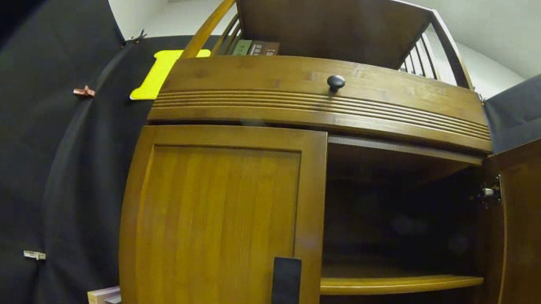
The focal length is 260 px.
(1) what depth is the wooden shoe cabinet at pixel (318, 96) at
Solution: 37 cm
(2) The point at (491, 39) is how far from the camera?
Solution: 138 cm
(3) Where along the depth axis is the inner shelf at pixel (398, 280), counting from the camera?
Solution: 28 cm
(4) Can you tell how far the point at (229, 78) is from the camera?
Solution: 40 cm
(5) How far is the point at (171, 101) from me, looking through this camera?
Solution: 39 cm
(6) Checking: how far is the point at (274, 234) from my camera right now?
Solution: 30 cm
